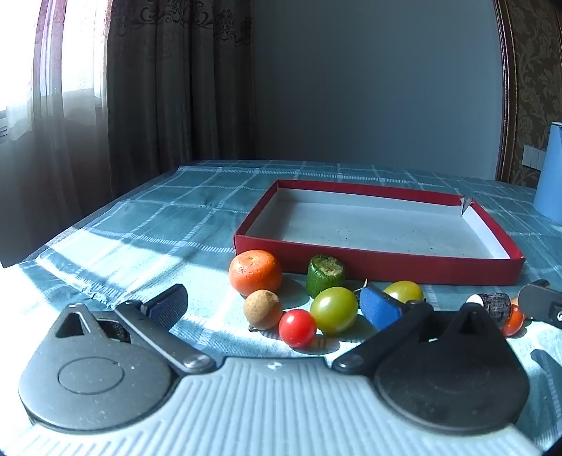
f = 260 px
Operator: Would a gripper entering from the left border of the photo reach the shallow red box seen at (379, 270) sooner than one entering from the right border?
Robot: No
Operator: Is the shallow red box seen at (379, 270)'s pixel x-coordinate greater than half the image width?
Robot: Yes
